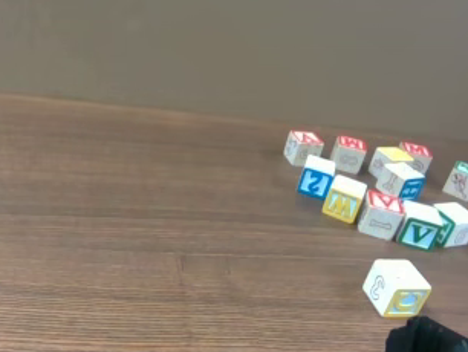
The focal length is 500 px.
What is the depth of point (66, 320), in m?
0.32
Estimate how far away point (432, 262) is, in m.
0.43
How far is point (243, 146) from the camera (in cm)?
57.5
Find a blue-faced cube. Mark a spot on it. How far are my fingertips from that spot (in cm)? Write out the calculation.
Where the fingertips would meet: pixel (157, 343), depth ≈ 9.5 cm
Blue-faced cube: pixel (318, 167), depth ≈ 49.1 cm
Ahead = object depth - fingertip depth = 49.1 - 9.5 = 39.6 cm
Right of the fingertips ≈ 15.6 cm
Down from the fingertips ≈ -3.4 cm
Straight-line distance = sqrt(ahead^2 + right^2 + down^2) = sqrt(39.6^2 + 15.6^2 + (-3.4)^2) = 42.7 cm
